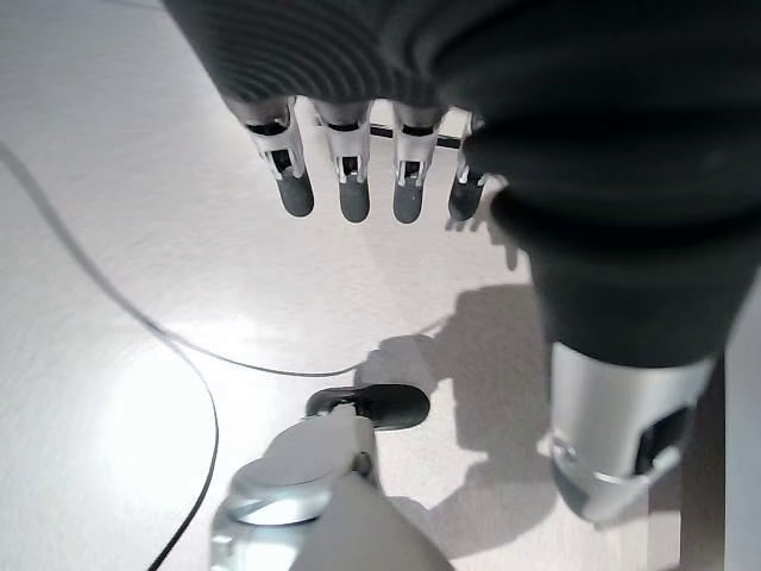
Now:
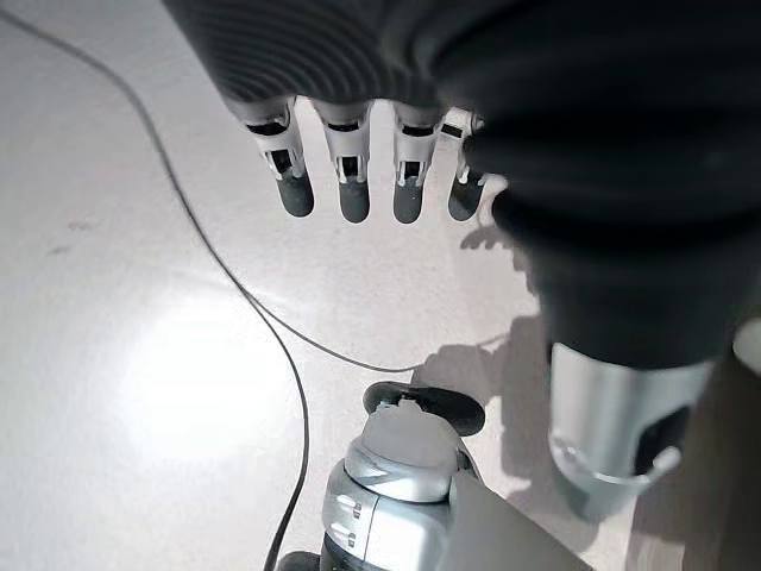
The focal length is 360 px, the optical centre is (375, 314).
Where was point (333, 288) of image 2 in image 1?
[253, 306]
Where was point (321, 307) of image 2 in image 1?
[244, 328]
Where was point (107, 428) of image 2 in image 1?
[41, 503]
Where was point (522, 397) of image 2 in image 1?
[464, 374]
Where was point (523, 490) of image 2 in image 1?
[483, 464]
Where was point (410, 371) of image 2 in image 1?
[353, 371]
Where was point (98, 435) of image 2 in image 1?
[32, 513]
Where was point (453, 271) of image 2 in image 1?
[372, 265]
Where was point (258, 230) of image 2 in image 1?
[160, 263]
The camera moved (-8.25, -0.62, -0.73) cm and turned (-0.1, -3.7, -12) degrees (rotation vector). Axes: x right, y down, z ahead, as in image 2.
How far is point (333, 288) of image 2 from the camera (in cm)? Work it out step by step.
Match in image 1: (253, 306)
Lens distortion: small
Corrected for the turn = (253, 306) rotated by (0.1, 3.7, 12) degrees = (283, 283)
Shift in x = 283 - 333 = -50 px
Pixels from centre = 283 - 375 = -92 px
Depth = (focal length * move right - pixels from centre * move ahead) / shift = (360 * (-8.25) - (-92) * (-0.73)) / (-50) = (-2970 - 67.16) / (-50) = -3037.16 / (-50) = 60.7 cm
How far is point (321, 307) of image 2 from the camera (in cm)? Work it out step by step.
Match in image 1: (244, 328)
Lens distortion: small
Corrected for the turn = (244, 328) rotated by (0.1, 3.7, 12) degrees = (270, 303)
Shift in x = 270 - 321 = -51 px
Pixels from centre = 270 - 375 = -105 px
Depth = (focal length * move right - pixels from centre * move ahead) / shift = (360 * (-8.25) - (-105) * (-0.73)) / (-51) = (-2970 - 76.65) / (-51) = -3046.65 / (-51) = 59.7 cm
